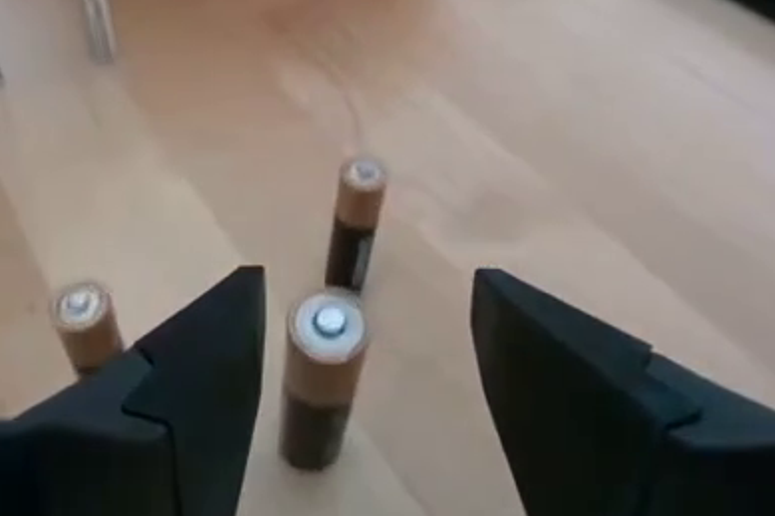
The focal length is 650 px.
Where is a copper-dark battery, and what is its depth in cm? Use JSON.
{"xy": [329, 335], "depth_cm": 10.3}
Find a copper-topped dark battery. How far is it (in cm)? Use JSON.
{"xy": [363, 176], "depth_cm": 13.7}
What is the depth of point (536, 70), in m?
0.242
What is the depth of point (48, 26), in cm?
24.1
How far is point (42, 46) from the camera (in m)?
0.233
